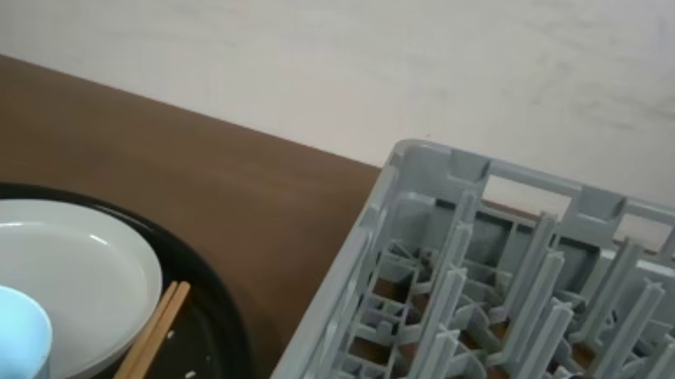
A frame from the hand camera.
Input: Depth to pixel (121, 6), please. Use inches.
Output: About 26.1 in.
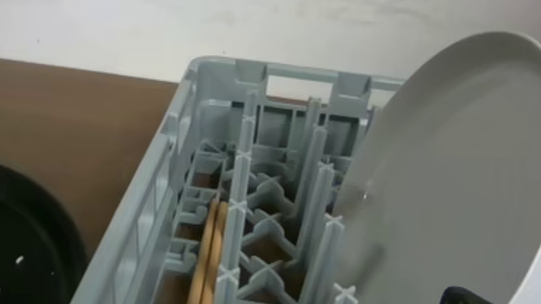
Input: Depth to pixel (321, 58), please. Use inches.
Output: About 24.2 in.
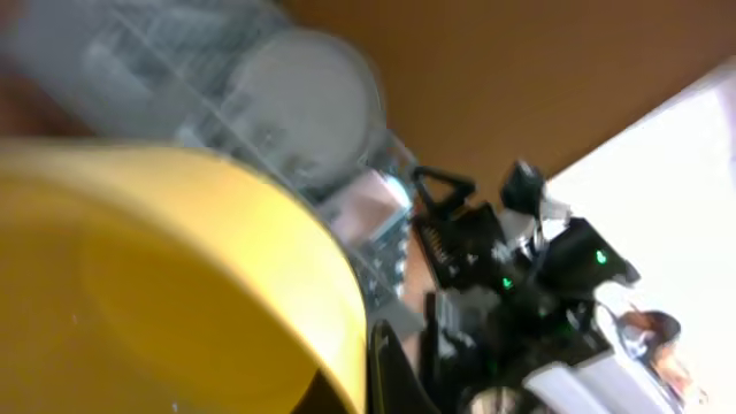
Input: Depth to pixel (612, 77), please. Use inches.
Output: About 30.1 in.
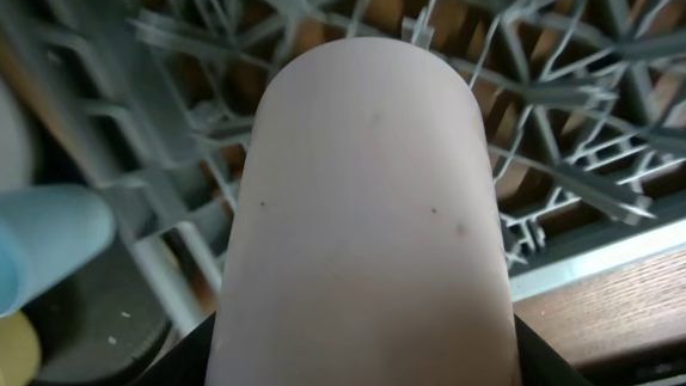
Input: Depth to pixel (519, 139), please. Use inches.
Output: About 9.2 in.
